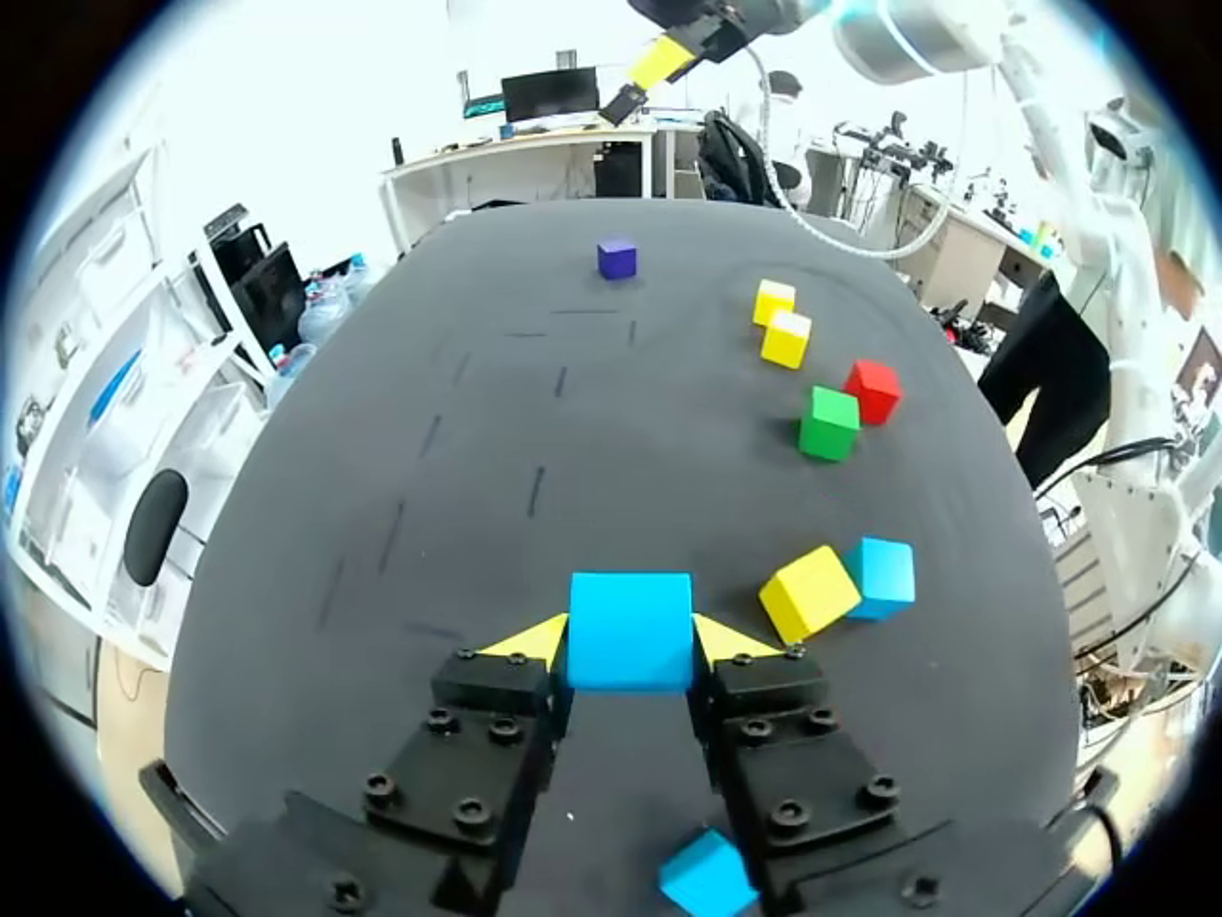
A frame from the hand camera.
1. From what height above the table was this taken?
7.3in
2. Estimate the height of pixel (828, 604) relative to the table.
1.2in
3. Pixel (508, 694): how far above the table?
4.2in
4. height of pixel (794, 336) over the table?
1.1in
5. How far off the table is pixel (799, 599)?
1.2in
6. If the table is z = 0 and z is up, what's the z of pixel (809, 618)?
1.2in
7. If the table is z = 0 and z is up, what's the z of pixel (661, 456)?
0.0in
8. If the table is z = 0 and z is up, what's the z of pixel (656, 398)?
0.0in
